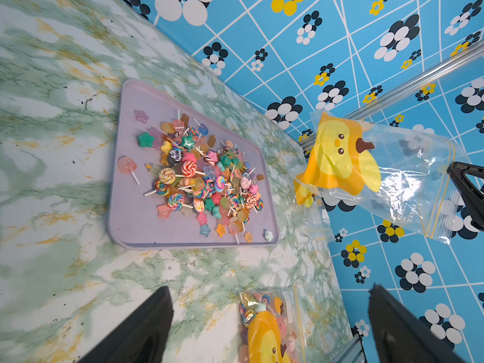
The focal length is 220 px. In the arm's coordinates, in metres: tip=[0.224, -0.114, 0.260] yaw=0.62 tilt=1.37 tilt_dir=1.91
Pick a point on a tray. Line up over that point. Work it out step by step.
Tray: at (133, 224)
Going straight down, the gripper lands at: (50, 350)
Gap right in the image ≈ 0.017 m
Gap up in the image ≈ 0.130 m
Image right, in the arm's axes = (cos(yaw), sin(yaw)) = (cos(0.62), sin(0.62)) = (0.814, 0.581)
Image up, in the arm's axes = (-sin(yaw), cos(yaw)) = (-0.581, 0.814)
Move = gap right × image right + gap up × image up = 0.017 × (0.814, 0.581) + 0.130 × (-0.581, 0.814) = (-0.062, 0.116) m
Goal = tip + move = (0.224, -0.114) + (-0.062, 0.116) = (0.162, 0.002) m
Length of the move = √((-0.062)² + 0.116²) = 0.132 m
Lined up before the move (within 0.02 m)? 0.132 ≥ 0.02, so no
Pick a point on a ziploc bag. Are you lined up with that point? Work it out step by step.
Ziploc bag: at (392, 180)
Going straight down, the gripper lands at: (50, 350)
Gap right in the image ≈ 0.191 m
Gap up in the image ≈ 0.165 m
Image right, in the arm's axes = (cos(yaw), sin(yaw)) = (cos(0.62), sin(0.62)) = (0.814, 0.581)
Image up, in the arm's axes = (-sin(yaw), cos(yaw)) = (-0.581, 0.814)
Move = gap right × image right + gap up × image up = 0.191 × (0.814, 0.581) + 0.165 × (-0.581, 0.814) = (0.060, 0.245) m
Goal = tip + move = (0.224, -0.114) + (0.060, 0.245) = (0.284, 0.131) m
Length of the move = √(0.060² + 0.245²) = 0.252 m
Lined up (within 0.02 m)? 0.252 ≥ 0.02, so no
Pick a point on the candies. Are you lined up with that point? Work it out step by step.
Candies: at (200, 180)
Going straight down, the gripper lands at: (50, 350)
Gap right in the image ≈ 0.071 m
Gap up in the image ≈ 0.221 m
Image right, in the arm's axes = (cos(yaw), sin(yaw)) = (cos(0.62), sin(0.62)) = (0.814, 0.581)
Image up, in the arm's axes = (-sin(yaw), cos(yaw)) = (-0.581, 0.814)
Move = gap right × image right + gap up × image up = 0.071 × (0.814, 0.581) + 0.221 × (-0.581, 0.814) = (-0.071, 0.221) m
Goal = tip + move = (0.224, -0.114) + (-0.071, 0.221) = (0.153, 0.107) m
Length of the move = √((-0.071)² + 0.221²) = 0.232 m
Lined up (within 0.02 m)? 0.232 ≥ 0.02, so no
